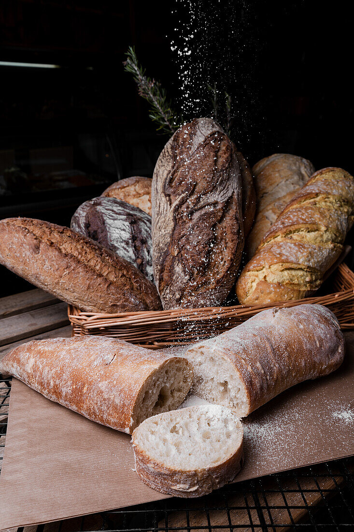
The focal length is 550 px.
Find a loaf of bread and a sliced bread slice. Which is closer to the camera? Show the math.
Loaf of bread: pixel (196, 217), depth: about 73.4 cm
Sliced bread slice: pixel (189, 450), depth: about 50.4 cm
Depths: 50.4 < 73.4
Answer: sliced bread slice
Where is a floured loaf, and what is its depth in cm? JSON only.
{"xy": [266, 357], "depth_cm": 58.2}
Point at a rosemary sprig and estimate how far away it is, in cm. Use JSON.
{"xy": [152, 95], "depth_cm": 88.2}
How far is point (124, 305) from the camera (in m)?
0.709
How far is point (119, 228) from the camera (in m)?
0.807
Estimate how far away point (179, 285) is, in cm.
72.4
